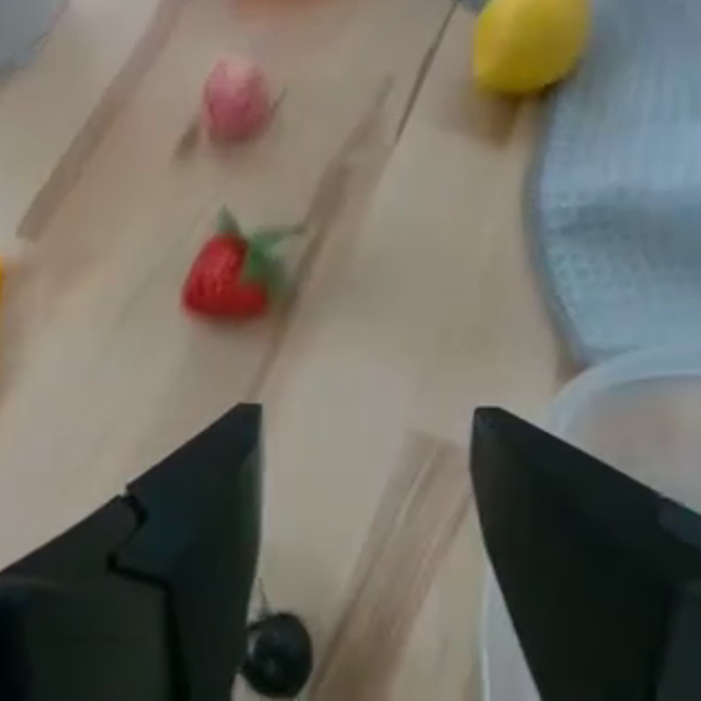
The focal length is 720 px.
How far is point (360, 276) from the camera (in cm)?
28.0
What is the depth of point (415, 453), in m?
0.251
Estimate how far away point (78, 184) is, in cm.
30.1
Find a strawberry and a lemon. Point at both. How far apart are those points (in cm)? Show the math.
Strawberry: pixel (228, 276), depth ≈ 25.0 cm
Lemon: pixel (530, 34), depth ≈ 28.4 cm
Difference across the image ≈ 15.3 cm
Depth difference = 28.4 - 25.0 = 3.4 cm
Straight-line distance = √(difference across the image² + depth difference²) = √(15.3² + 3.4²) = 15.7 cm
